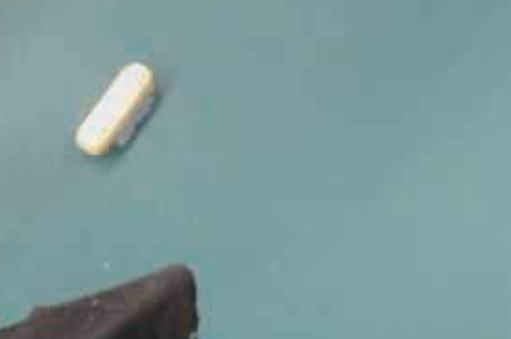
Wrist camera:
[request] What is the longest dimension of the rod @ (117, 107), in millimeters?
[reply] Approximately 27 mm
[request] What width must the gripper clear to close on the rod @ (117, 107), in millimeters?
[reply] Approximately 13 mm
